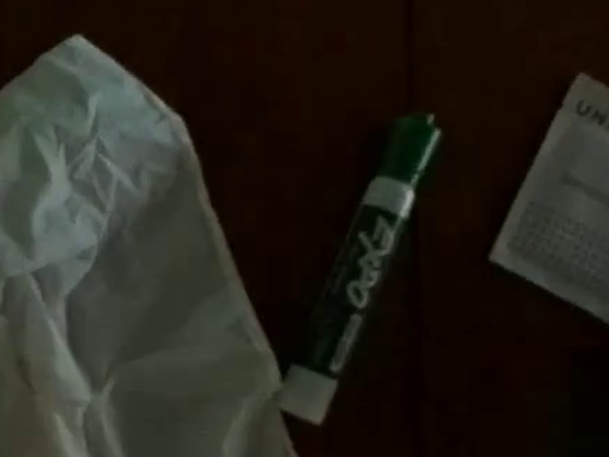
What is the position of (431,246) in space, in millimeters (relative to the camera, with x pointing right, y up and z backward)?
(46, -7, -412)

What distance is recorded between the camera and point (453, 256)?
0.415 meters

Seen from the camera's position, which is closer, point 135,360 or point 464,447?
point 135,360

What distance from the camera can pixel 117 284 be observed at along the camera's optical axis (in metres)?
0.373

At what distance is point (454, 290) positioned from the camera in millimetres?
414

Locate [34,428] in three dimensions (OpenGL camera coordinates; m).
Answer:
(-0.094, -0.070, -0.350)

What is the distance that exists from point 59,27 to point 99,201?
0.069m

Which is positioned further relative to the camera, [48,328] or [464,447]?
[464,447]

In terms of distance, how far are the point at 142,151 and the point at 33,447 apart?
11.4 cm

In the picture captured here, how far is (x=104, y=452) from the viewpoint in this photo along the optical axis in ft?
1.195

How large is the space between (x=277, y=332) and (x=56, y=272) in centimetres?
8.9

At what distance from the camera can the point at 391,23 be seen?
411 mm

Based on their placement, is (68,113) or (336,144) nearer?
(68,113)

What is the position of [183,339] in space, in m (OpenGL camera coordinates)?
(-0.044, -0.041, -0.378)

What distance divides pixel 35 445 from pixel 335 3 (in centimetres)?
20.0

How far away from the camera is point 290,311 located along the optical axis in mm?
397

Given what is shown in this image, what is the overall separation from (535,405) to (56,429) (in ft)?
0.605

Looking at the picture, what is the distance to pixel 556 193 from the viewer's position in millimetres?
425

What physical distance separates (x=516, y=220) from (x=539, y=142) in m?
0.031

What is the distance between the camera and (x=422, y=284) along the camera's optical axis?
411 mm

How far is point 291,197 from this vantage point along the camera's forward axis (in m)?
0.398
